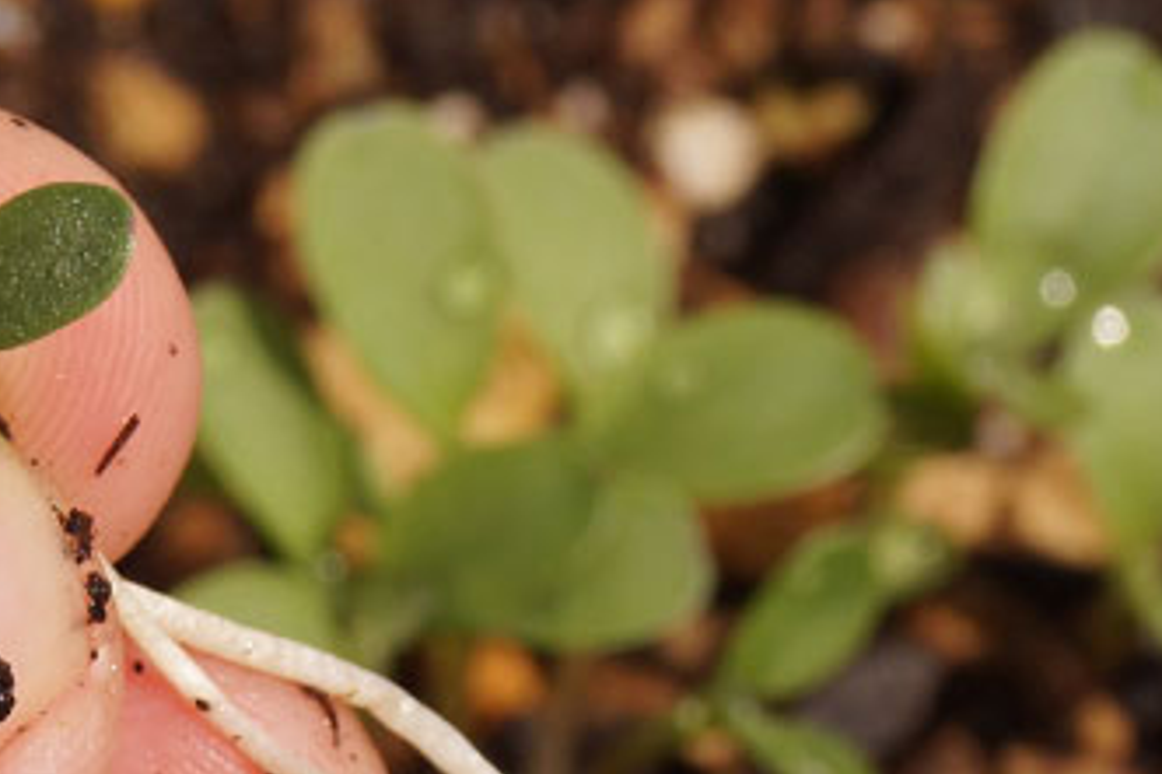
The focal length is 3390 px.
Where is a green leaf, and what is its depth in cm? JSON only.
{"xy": [547, 548], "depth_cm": 14.0}
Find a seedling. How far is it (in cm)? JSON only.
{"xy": [57, 288], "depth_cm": 10.6}
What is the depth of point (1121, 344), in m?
0.16
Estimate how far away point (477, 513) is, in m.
0.14
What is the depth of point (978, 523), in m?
0.17
